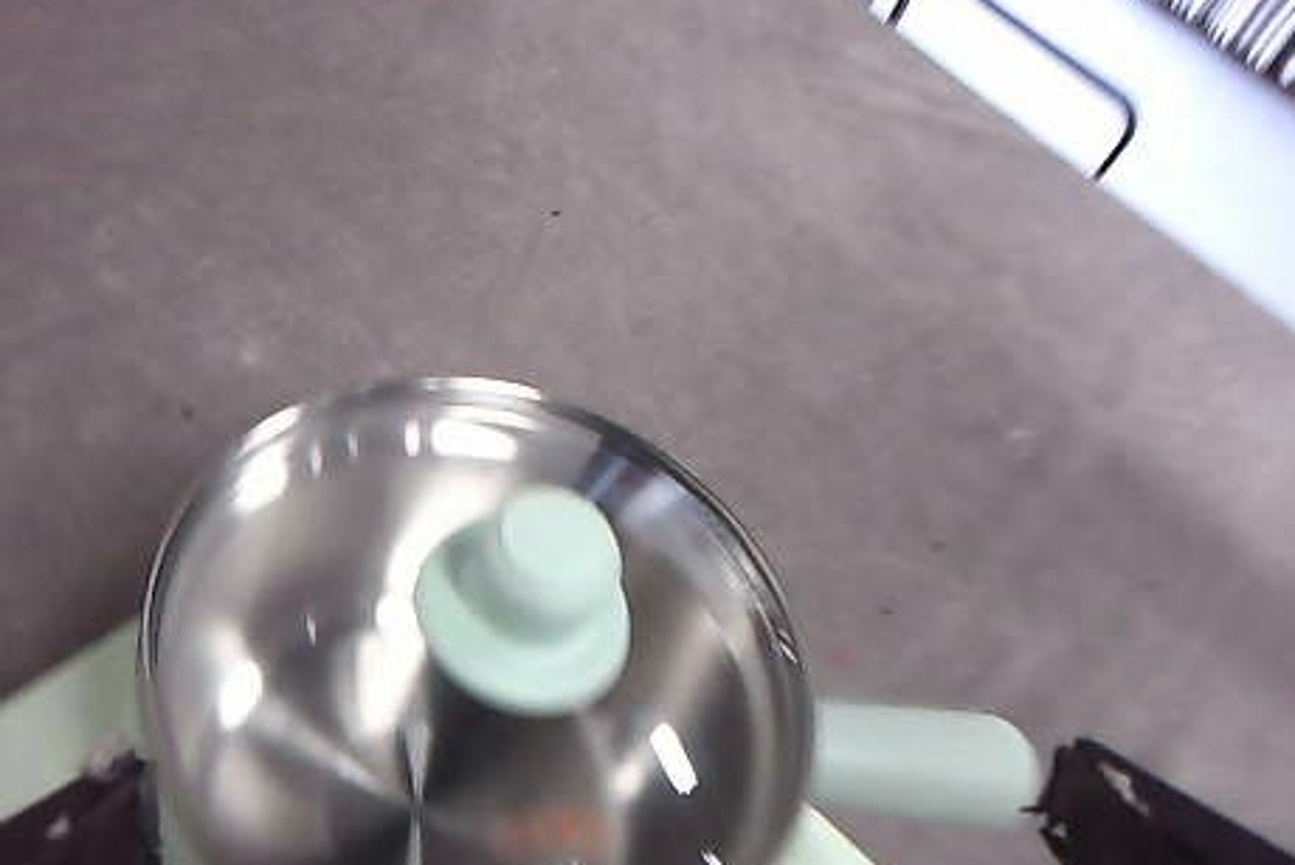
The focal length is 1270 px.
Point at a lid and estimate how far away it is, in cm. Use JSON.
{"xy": [477, 683], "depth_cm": 27.0}
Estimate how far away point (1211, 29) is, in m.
3.150
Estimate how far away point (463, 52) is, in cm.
68.8
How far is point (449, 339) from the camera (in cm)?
55.5
